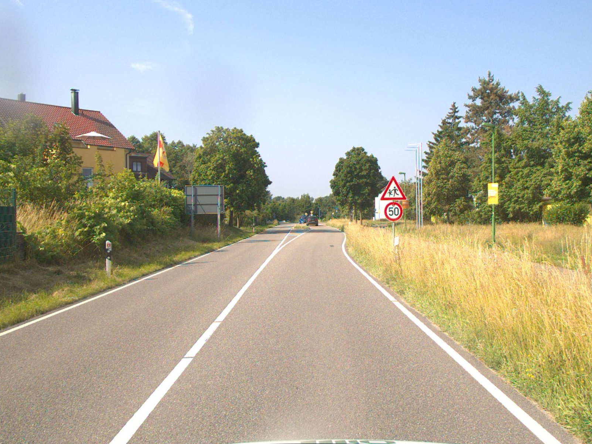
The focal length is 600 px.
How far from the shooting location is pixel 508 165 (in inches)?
2050

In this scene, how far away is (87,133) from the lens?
55.1 meters

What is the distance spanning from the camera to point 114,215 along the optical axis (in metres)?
21.1

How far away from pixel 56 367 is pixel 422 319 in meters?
5.18

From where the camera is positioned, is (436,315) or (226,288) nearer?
(436,315)

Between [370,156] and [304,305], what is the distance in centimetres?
6997

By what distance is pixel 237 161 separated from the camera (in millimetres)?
66199

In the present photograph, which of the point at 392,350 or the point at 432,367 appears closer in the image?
the point at 432,367

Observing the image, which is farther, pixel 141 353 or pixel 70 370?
pixel 141 353

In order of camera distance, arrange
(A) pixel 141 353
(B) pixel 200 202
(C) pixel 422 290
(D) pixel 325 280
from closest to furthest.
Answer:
(A) pixel 141 353
(C) pixel 422 290
(D) pixel 325 280
(B) pixel 200 202

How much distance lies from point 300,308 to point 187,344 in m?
3.06

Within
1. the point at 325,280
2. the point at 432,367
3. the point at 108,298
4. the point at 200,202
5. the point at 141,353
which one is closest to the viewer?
the point at 432,367

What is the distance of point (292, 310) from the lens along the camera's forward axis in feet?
32.4

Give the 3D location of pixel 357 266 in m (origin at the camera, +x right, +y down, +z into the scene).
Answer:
(1.92, 1.34, 18.52)

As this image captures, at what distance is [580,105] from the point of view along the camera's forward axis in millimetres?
34044

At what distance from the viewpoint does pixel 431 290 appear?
33.0 ft

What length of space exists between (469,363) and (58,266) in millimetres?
13109

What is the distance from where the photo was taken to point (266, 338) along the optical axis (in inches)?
300

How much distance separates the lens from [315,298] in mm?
11305

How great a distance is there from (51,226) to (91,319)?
29.8ft

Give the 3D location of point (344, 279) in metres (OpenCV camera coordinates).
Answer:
(1.21, 1.37, 14.85)

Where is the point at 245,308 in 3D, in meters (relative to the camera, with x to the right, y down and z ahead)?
(-0.85, 1.37, 10.00)

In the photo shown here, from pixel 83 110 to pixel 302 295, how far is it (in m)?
53.1
